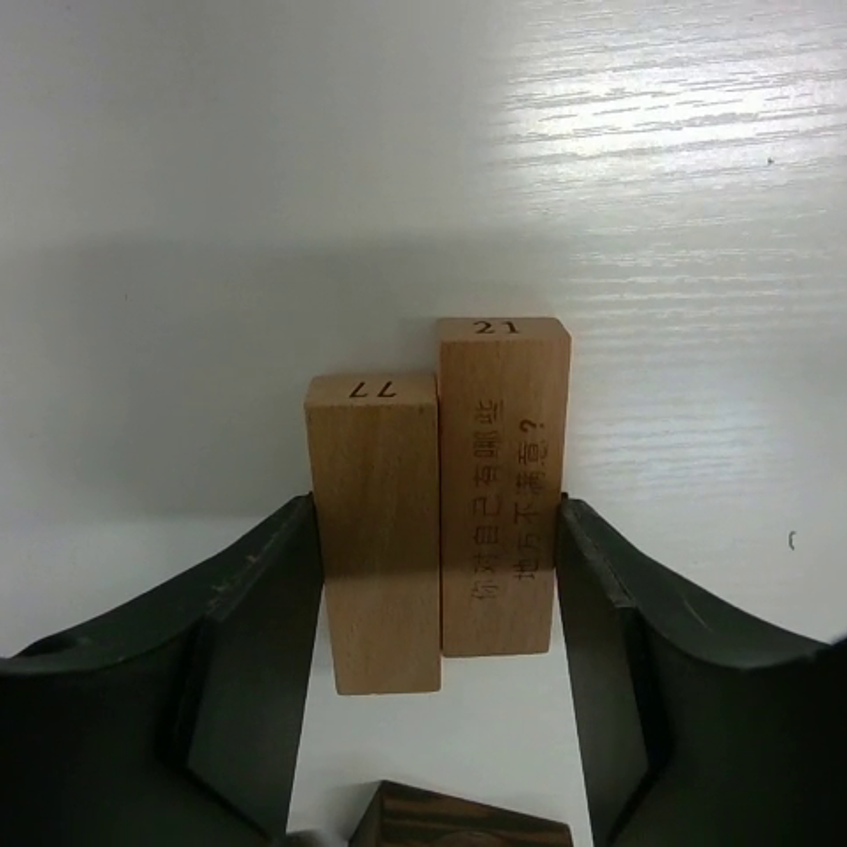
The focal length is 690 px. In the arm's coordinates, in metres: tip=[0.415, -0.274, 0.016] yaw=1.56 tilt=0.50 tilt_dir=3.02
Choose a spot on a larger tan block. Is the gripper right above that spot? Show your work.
Larger tan block: at (371, 424)
Where the gripper would land: (439, 510)
Offset right in the image ≈ -0.012 m
Offset up in the image ≈ 0.026 m
Image right, in the arm's axes = (cos(yaw), sin(yaw)) = (cos(1.56), sin(1.56)) = (0.011, 1.000)
Image up, in the arm's axes = (-sin(yaw), cos(yaw)) = (-1.000, 0.011)
Move = offset right × image right + offset up × image up = -0.012 × (0.011, 1.000) + 0.026 × (-1.000, 0.011) = (-0.026, -0.012) m
Target = tip + move = (0.415, -0.274) + (-0.026, -0.012) = (0.389, -0.286) m
Distance to move = √((-0.026)² + (-0.012)²) = 0.029 m
Lined up (within 0.02 m)? 0.029 ≥ 0.02, so no
